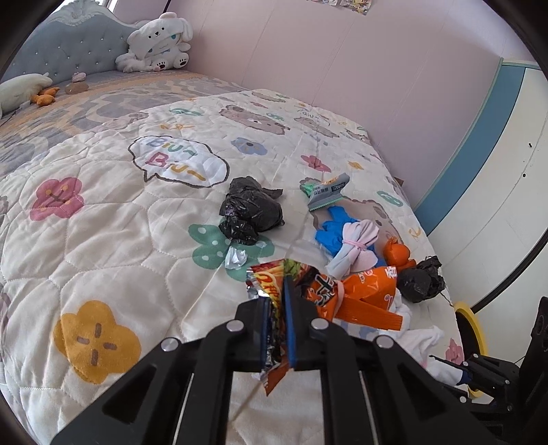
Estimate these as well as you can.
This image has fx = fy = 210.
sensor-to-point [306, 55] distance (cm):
114
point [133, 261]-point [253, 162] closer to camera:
point [133, 261]
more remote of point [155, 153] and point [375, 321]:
point [155, 153]
